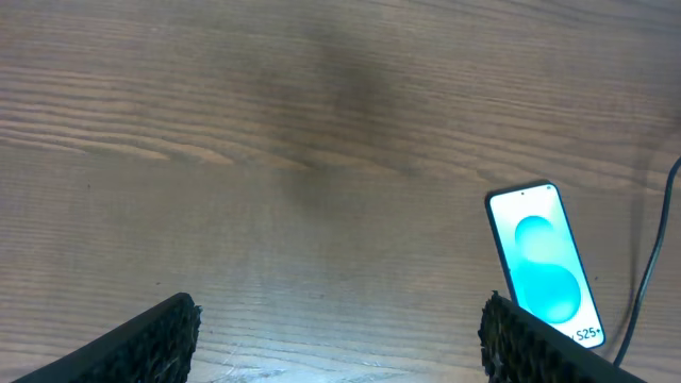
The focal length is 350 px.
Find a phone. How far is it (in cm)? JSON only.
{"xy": [547, 281], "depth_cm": 32.1}
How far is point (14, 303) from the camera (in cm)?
29.0
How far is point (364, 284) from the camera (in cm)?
31.6
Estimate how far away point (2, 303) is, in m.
0.289
